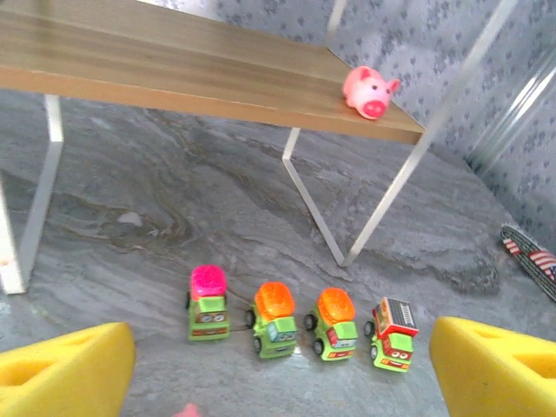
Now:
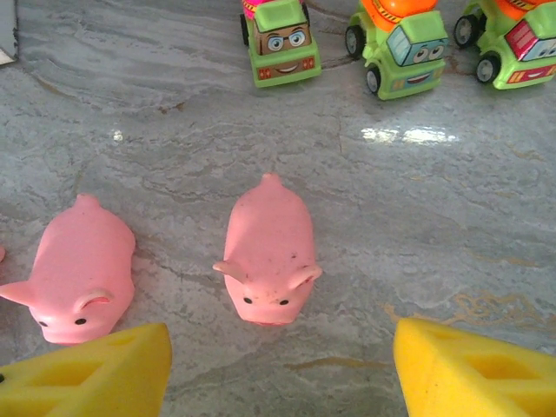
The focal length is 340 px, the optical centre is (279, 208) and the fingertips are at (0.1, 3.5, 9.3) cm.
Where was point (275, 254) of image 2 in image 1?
out of view
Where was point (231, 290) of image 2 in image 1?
out of view
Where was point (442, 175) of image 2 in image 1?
[291, 412]
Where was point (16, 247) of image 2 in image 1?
out of view
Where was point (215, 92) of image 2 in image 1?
[160, 337]
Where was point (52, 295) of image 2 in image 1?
out of view
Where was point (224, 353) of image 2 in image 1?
out of view
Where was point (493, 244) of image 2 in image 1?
out of view
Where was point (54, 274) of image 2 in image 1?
out of view
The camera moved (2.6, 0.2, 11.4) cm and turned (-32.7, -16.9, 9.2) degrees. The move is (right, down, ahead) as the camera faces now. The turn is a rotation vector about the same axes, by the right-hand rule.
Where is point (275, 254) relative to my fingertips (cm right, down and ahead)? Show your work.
In image 1: out of view, so can't triangulate
Estimated depth ≈ 10.6 cm
Right of the camera = (x − centre x) × depth ÷ focal length = (275 − 279) × 10.6 ÷ 340 = -0.1 cm
Down from the camera = (y − centre y) × depth ÷ focal length = (254 − 208) × 10.6 ÷ 340 = 1.4 cm
Offset = (right, down, depth) − fingertips = (-0.1, 1.4, 10.6) − (0.1, 3.5, 9.3) = (-0.2, -2.1, 1.3) cm
Would closing now pinch that exact spot? no
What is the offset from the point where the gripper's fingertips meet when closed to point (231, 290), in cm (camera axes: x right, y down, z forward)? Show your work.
In image 1: out of view, so can't triangulate
Estimated depth ≈ 11.2 cm
Right of the camera = (x − centre x) × depth ÷ focal length = (231 − 279) × 11.2 ÷ 340 = -1.6 cm
Down from the camera = (y − centre y) × depth ÷ focal length = (290 − 208) × 11.2 ÷ 340 = 2.7 cm
Offset = (right, down, depth) − fingertips = (-1.6, 2.7, 11.2) − (0.1, 3.5, 9.3) = (-1.7, -0.8, 1.9) cm
Would closing now pinch that exact spot? no
